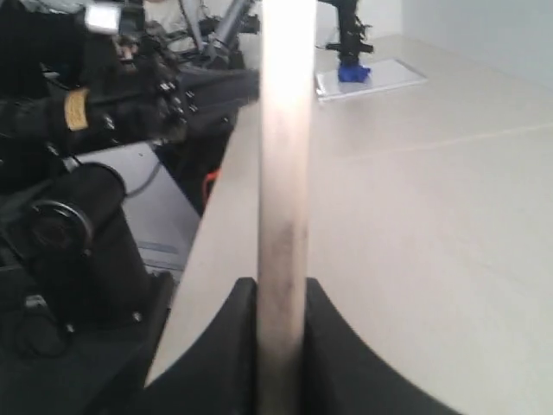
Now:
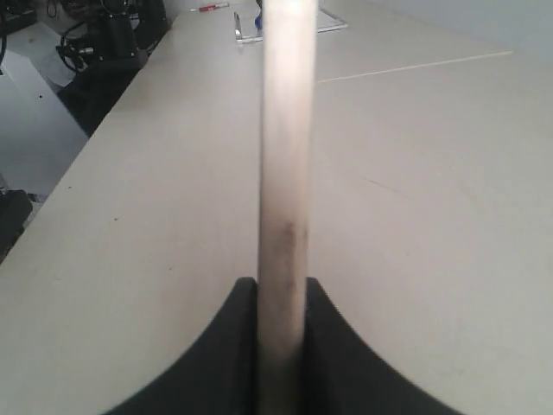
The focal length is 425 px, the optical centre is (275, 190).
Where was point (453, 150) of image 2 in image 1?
out of view
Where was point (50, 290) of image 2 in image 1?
hidden
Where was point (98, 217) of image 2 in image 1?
hidden
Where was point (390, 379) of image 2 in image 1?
on the gripper
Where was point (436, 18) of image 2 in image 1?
[520, 74]
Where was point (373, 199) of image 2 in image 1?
[492, 294]
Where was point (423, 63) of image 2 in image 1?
[515, 129]
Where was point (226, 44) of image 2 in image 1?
hidden
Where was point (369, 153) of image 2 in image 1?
[477, 239]
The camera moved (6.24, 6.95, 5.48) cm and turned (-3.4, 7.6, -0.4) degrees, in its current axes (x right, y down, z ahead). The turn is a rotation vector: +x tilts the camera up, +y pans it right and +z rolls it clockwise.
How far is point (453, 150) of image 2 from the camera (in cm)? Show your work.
In image 1: out of view, so can't triangulate
Depth: about 46.4 cm
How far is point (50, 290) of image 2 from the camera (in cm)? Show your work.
In image 1: hidden, so can't triangulate
Depth: about 34.0 cm
